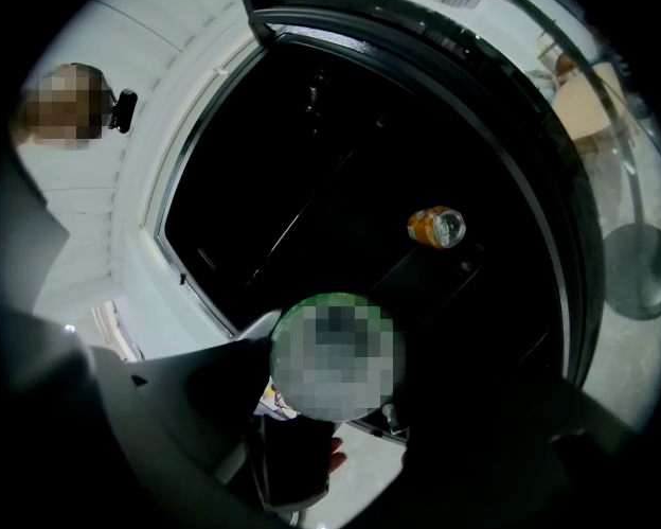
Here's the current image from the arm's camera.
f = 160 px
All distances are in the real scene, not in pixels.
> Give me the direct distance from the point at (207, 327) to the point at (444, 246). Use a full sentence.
Measured point to point, the point at (207, 327) and the point at (444, 246) are 177.4 cm apart.
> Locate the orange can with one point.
(436, 227)
